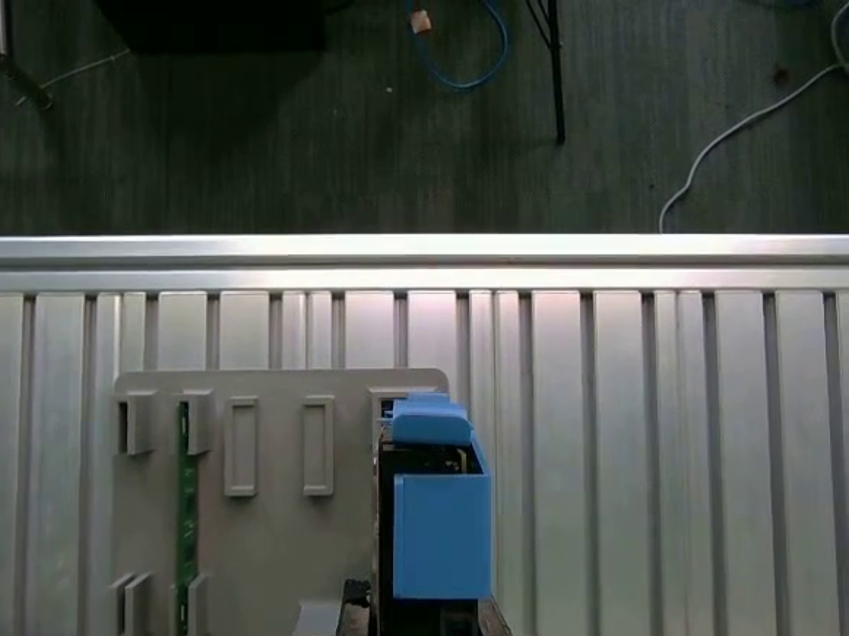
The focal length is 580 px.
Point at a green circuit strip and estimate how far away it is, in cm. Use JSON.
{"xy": [187, 478], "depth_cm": 33.6}
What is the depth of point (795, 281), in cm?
37.1
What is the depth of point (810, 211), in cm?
122.5
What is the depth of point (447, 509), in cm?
11.7
